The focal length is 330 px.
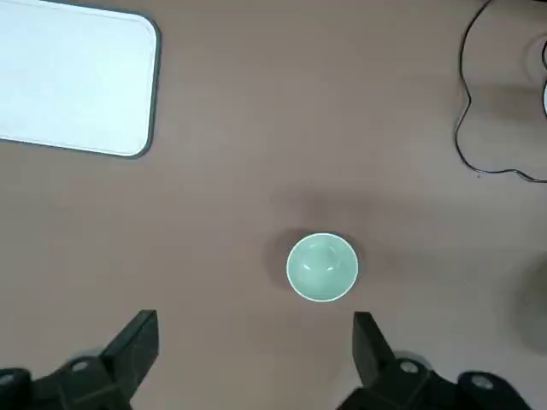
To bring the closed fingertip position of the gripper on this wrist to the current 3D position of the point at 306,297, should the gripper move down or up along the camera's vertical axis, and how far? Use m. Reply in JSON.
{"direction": "down", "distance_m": 0.100}

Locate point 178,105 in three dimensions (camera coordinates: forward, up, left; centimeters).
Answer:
(58.1, 18.3, 17.0)

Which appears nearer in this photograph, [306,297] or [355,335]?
[355,335]

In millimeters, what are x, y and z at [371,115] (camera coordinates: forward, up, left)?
(576, 164, -168)

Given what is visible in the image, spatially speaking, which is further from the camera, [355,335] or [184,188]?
[184,188]

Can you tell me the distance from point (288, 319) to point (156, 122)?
43.5 cm

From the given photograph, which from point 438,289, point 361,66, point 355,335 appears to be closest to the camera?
point 355,335

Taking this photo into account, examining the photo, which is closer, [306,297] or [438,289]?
[306,297]

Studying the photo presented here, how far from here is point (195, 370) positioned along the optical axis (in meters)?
0.646

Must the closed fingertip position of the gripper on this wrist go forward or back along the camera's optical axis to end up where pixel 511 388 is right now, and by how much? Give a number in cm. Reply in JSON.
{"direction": "back", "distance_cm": 7.0}

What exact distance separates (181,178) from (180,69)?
19.0 cm

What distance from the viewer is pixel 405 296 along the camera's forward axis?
0.617m

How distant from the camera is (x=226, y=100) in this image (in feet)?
1.896

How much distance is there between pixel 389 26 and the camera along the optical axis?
55.6cm

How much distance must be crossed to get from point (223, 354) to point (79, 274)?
1.033 feet

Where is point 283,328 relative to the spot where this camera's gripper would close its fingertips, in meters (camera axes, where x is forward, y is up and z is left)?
(0.475, -0.176, -0.024)

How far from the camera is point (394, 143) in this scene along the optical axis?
58.2 cm

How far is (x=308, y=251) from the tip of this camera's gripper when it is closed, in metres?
0.440

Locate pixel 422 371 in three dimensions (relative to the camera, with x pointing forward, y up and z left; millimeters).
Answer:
(94, -46, -42)

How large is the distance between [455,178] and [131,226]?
0.595 meters

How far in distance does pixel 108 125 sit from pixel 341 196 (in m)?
0.433

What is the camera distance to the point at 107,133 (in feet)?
1.915

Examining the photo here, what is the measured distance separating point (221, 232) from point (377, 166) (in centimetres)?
30.4

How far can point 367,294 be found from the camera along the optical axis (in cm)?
61.8

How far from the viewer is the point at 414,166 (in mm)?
586

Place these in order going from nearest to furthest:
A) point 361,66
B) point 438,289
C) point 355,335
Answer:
point 355,335
point 361,66
point 438,289

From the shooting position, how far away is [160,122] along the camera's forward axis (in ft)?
1.920
